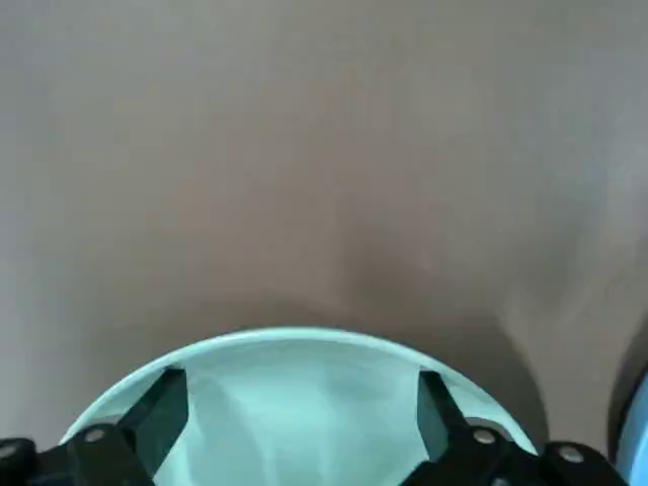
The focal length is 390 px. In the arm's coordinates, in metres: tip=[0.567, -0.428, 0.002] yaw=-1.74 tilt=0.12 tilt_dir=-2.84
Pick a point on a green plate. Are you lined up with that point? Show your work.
Green plate: at (304, 369)
Where the gripper would land: (305, 375)
Offset right in the picture ≈ -0.001 m
Offset up in the picture ≈ 0.005 m
Picture right, in the arm's axes = (cos(yaw), sin(yaw)) = (cos(-1.74), sin(-1.74)) = (-0.168, -0.986)
Picture up, in the arm's axes = (-sin(yaw), cos(yaw)) = (0.986, -0.168)
Move = offset right × picture right + offset up × picture up = -0.001 × (-0.168, -0.986) + 0.005 × (0.986, -0.168) = (0.005, 0.000) m
New position = tip + move = (0.567, -0.428) + (0.005, 0.000) = (0.572, -0.428) m
Length of the move = √(0.005² + 0.000²) = 0.005 m
Lined up (within 0.02 m)? 0.005 < 0.02, so yes
